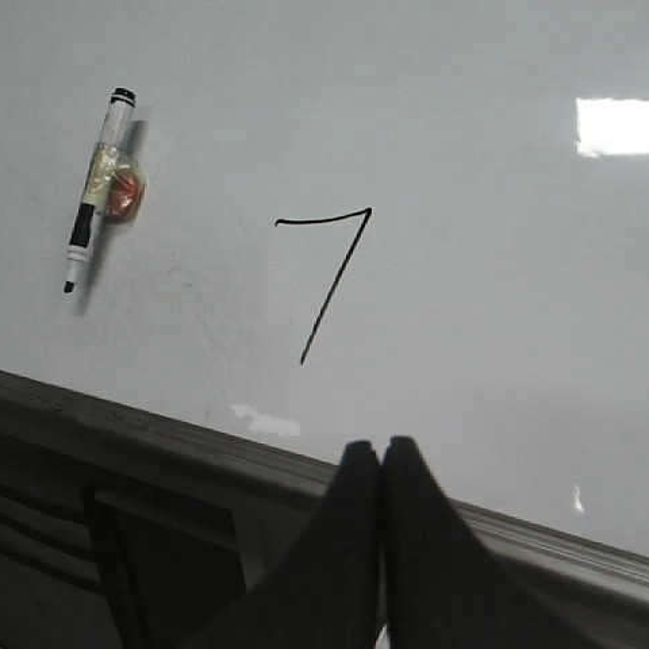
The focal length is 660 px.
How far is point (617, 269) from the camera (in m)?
0.312
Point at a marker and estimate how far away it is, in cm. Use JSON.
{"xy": [92, 210], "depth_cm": 42.5}
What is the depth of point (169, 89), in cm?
46.0
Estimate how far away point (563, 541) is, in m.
0.293
